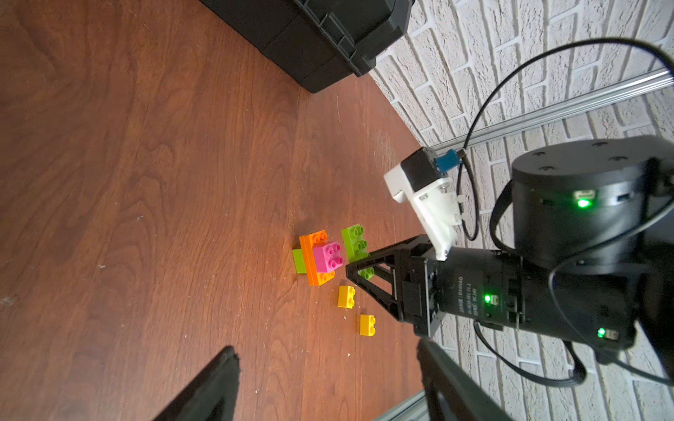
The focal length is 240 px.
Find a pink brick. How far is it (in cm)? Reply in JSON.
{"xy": [328, 256], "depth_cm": 30.4}
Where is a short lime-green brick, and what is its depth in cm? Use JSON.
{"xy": [299, 260], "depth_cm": 32.3}
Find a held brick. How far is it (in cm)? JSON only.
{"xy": [356, 244], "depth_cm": 30.1}
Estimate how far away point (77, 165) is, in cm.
18.2
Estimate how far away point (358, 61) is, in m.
0.33
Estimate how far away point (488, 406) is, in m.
0.06
